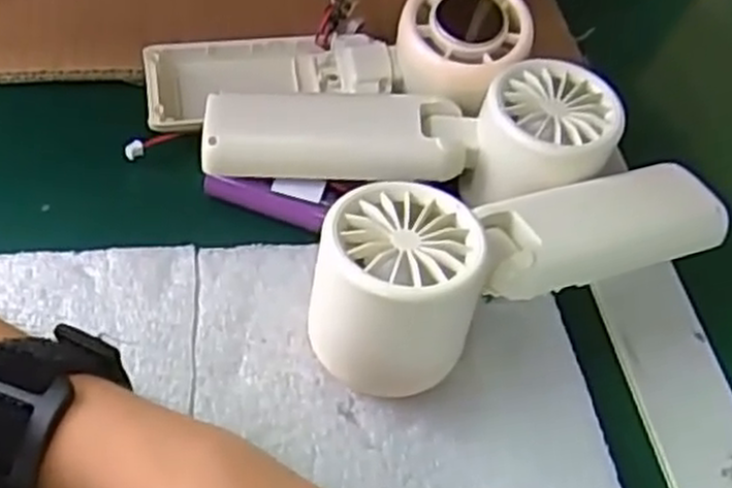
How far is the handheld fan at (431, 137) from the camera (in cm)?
33.9
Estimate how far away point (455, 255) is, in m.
0.274
